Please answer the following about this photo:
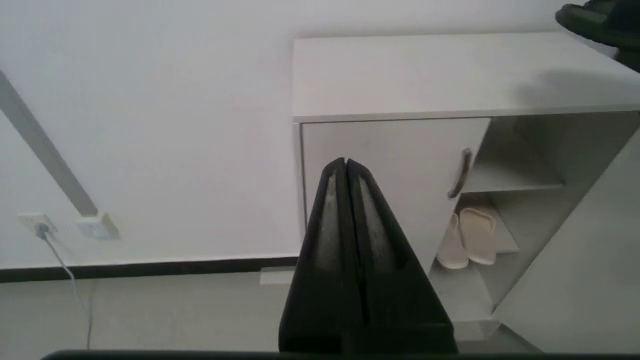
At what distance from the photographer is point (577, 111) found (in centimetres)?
37.0

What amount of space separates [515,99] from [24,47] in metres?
0.720

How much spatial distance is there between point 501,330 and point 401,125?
30.51 inches

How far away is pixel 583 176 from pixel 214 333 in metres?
0.867

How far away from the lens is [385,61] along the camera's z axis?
1.467 feet

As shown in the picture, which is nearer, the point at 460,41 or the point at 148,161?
the point at 460,41

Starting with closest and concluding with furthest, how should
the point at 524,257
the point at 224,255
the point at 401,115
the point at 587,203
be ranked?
the point at 401,115, the point at 587,203, the point at 524,257, the point at 224,255

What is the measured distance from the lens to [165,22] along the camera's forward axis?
20.18 inches

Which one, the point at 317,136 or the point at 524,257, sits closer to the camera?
the point at 317,136

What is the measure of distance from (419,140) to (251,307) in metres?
0.727

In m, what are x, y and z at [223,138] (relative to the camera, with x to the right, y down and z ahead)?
(-0.193, -0.093, 0.664)

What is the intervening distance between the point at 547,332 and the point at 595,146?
410mm

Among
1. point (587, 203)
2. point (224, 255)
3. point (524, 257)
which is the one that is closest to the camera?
point (587, 203)

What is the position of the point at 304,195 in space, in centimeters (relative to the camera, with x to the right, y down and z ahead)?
(-1.9, 1.3, 41.3)

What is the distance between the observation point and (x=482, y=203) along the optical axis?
76.2 centimetres

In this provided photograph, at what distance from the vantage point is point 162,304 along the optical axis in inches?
36.04

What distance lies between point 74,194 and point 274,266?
1.728ft

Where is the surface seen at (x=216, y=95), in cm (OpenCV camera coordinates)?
(-18.8, -16.2, 60.1)

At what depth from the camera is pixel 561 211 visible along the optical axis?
0.554m

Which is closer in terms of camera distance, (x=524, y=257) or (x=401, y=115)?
(x=401, y=115)

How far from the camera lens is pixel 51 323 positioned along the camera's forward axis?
878mm

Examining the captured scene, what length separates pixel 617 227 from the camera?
48.4 cm

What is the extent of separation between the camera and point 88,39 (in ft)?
1.716
